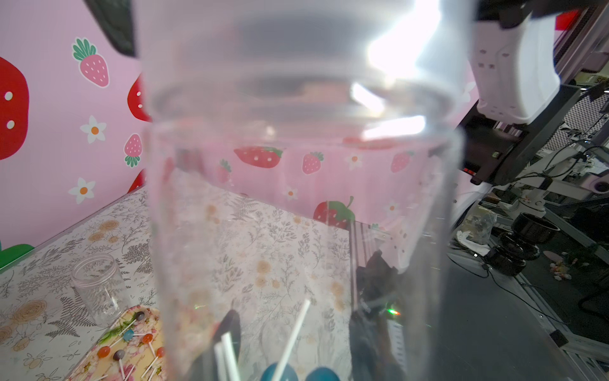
Please give distance of point (102, 331) from the empty jar seen at (96, 286). Use centimetres.

8.7

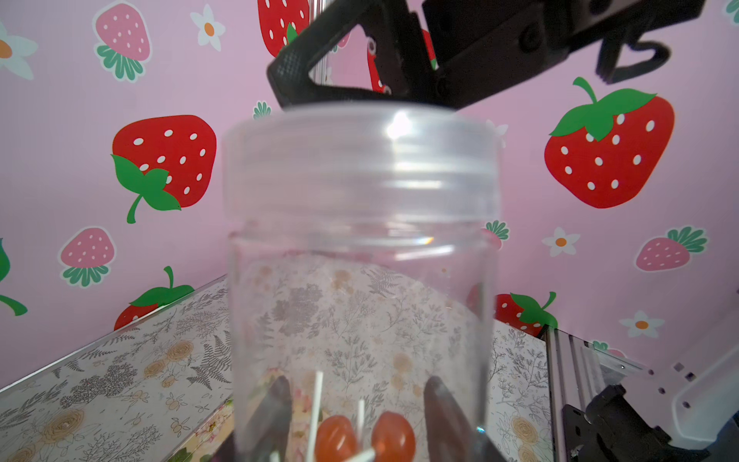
Please give distance of point (639, 109) from point (612, 177). Use centimetres.

10.4

